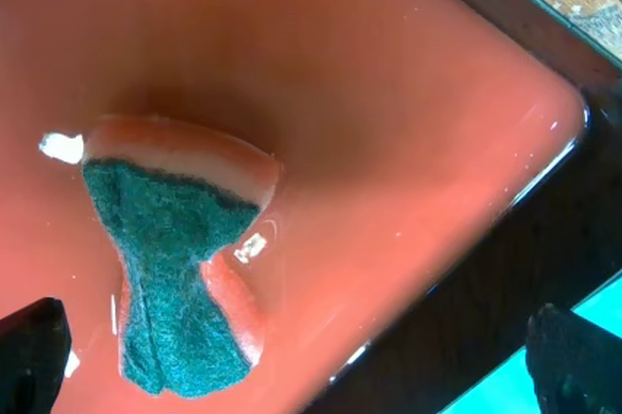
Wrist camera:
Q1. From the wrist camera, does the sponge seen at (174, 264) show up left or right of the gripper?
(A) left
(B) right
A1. A

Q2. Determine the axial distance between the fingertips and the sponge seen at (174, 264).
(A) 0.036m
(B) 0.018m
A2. A

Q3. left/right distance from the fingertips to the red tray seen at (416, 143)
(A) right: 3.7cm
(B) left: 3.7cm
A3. A

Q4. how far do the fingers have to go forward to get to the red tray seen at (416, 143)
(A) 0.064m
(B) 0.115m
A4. A

